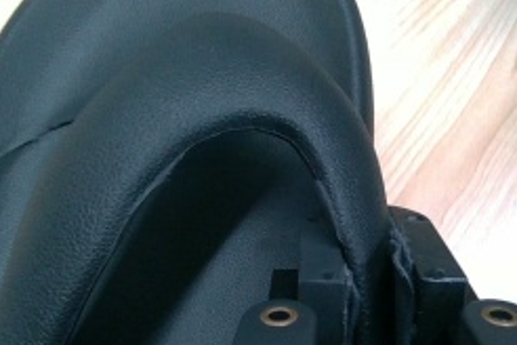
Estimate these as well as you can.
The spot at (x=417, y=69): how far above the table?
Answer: Roughly 0.0 centimeters
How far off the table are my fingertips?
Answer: Roughly 6.6 centimeters
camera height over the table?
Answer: Roughly 17.1 centimeters
